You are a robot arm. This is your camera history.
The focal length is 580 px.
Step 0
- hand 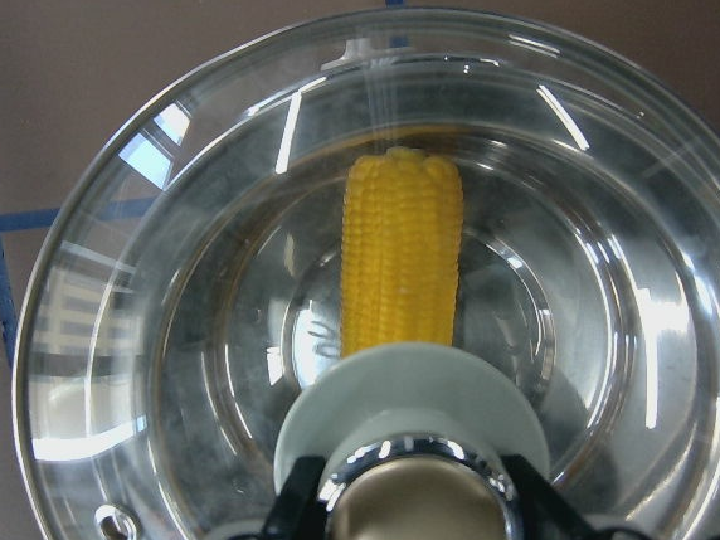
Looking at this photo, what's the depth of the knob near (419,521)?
12.1 centimetres.
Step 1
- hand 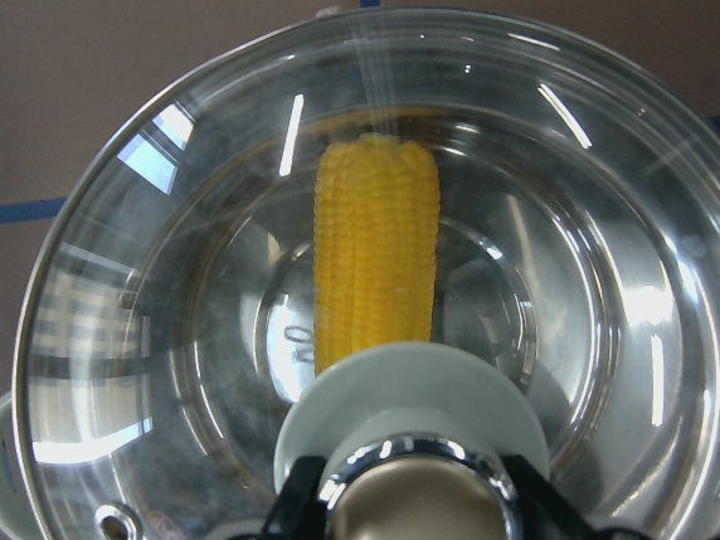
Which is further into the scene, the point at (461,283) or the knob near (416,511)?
The point at (461,283).
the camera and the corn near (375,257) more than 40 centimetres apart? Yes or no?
No.
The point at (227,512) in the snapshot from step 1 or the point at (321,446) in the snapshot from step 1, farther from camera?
The point at (227,512) in the snapshot from step 1.
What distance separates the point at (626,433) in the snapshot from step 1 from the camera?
24.8 centimetres.
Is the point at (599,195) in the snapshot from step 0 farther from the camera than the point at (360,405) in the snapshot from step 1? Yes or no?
Yes.
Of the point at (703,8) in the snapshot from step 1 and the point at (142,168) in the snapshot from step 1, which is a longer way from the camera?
The point at (703,8) in the snapshot from step 1.
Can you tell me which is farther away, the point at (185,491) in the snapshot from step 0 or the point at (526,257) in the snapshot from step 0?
The point at (526,257) in the snapshot from step 0.
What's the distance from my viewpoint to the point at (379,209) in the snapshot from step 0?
23.0 centimetres.
